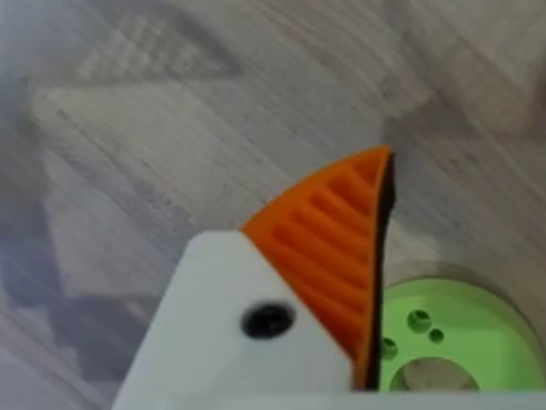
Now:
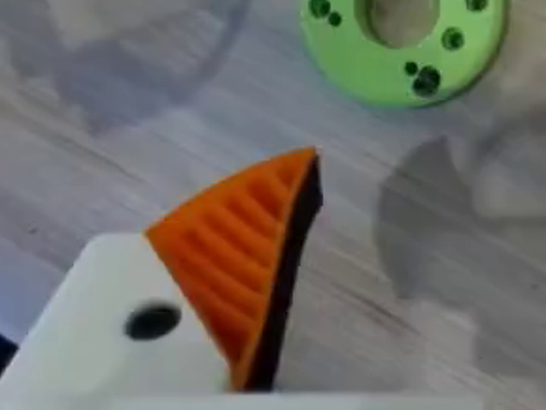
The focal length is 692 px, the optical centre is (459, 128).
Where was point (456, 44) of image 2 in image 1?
out of view
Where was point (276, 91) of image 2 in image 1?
hidden
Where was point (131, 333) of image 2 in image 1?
on the gripper
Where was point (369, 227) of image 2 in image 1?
out of view
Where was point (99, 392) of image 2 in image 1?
on the gripper
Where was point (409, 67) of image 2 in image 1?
out of view
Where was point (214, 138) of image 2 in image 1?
out of view
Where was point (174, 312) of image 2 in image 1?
on the gripper
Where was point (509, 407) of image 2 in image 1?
out of view
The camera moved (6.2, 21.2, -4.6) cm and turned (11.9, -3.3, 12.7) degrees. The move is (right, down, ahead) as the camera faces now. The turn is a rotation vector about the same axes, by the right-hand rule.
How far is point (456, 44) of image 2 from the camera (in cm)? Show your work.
In image 1: out of view, so can't triangulate
Depth by eye ≈ 30.0 cm
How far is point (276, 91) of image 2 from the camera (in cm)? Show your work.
In image 1: hidden, so can't triangulate
Depth by eye ≈ 32.6 cm
